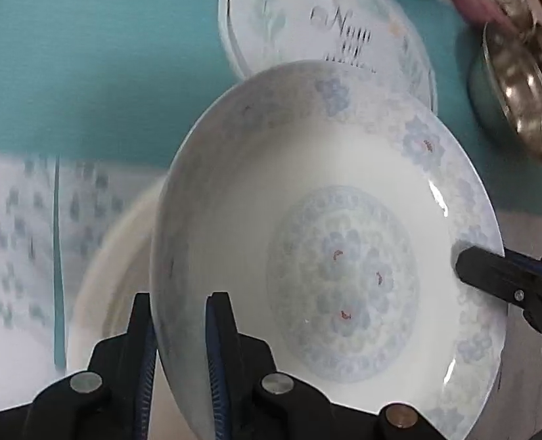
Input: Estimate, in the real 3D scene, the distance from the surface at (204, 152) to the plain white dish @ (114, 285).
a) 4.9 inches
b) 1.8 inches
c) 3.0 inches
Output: c) 3.0 inches
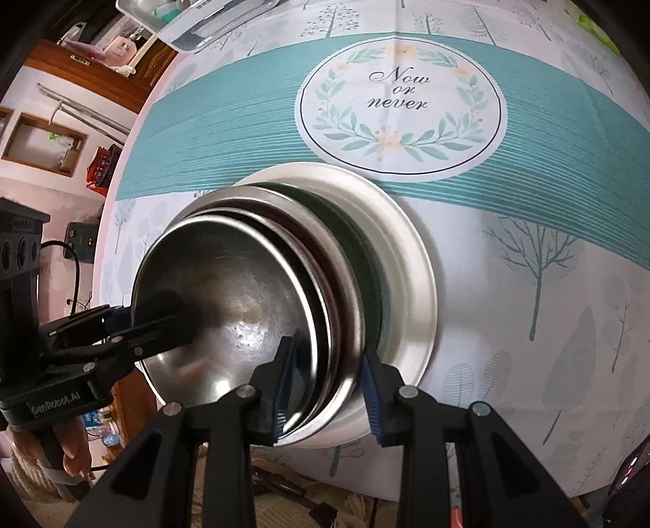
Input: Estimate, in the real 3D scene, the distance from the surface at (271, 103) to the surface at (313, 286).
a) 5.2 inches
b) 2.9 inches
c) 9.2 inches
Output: c) 9.2 inches
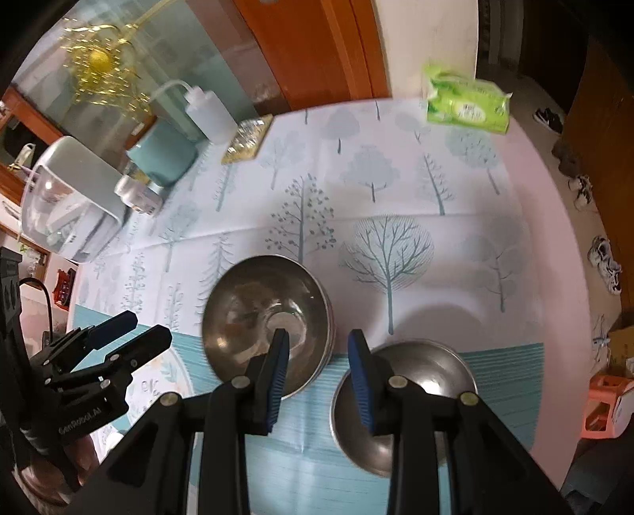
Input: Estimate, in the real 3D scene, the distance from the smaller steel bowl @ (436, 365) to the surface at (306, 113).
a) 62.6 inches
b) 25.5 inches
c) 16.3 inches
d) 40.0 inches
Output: c) 16.3 inches
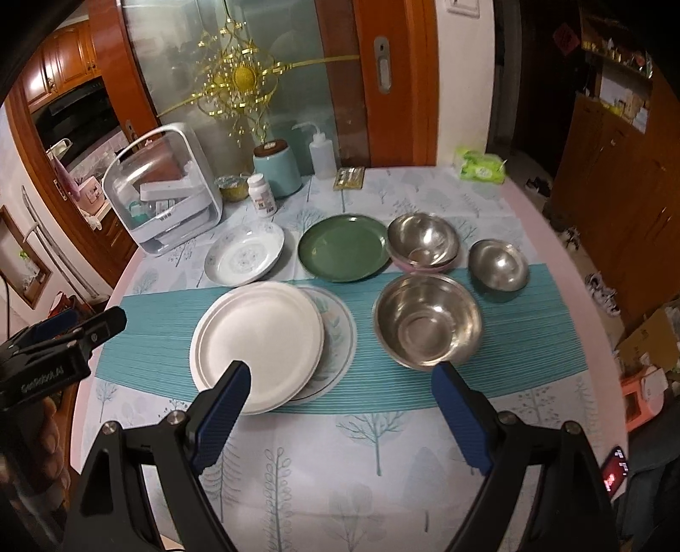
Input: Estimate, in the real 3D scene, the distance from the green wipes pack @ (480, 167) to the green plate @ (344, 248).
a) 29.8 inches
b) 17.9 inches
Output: b) 17.9 inches
